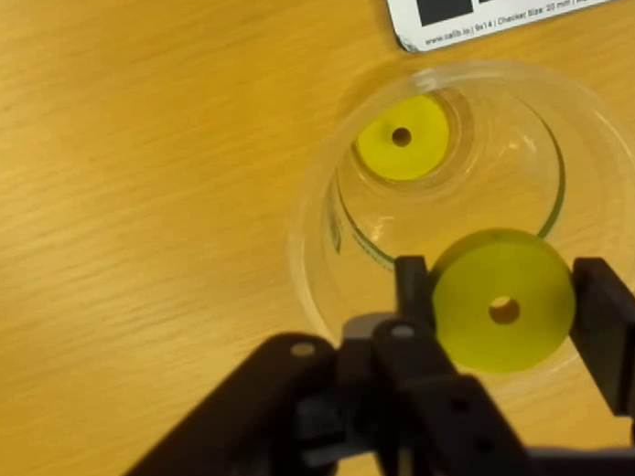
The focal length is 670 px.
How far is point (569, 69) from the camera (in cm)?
26.8
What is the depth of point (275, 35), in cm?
25.1
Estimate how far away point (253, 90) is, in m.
0.26
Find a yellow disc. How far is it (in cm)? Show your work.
Pixel: (515, 337)
Endpoints: (492, 228), (514, 372)
Size in the image = sqrt((514 - 492)^2 + (372 - 228)^2) = 146 px
Physical size: about 3.7 cm
Distance = focal length * physical size / size in the image = 670 * 3.7 / 146 = 17.0 cm
